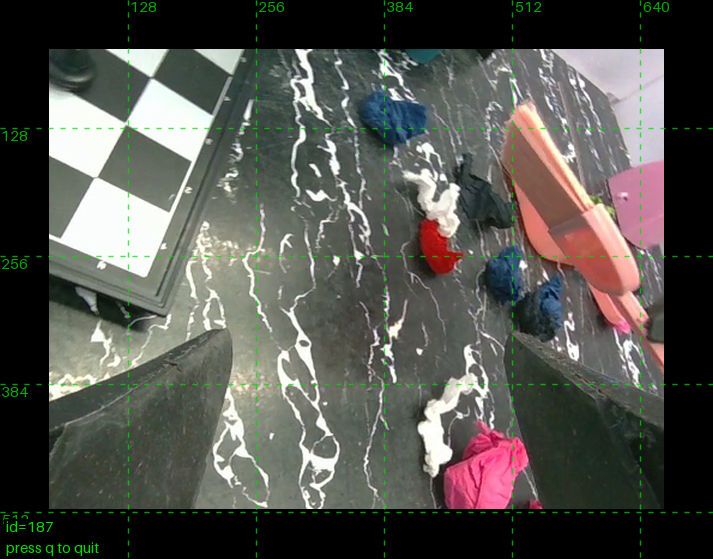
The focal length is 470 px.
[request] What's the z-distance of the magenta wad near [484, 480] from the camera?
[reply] It's 11.6 inches away.
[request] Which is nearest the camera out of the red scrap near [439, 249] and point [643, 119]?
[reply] Looks like the red scrap near [439, 249].
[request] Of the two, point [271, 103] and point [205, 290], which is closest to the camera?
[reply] Point [205, 290], I think.
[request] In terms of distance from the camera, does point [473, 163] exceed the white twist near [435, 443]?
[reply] Yes.
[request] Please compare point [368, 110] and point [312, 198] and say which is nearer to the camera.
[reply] It's point [312, 198].
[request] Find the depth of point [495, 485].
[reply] Roughly 11.6 inches from the viewpoint.
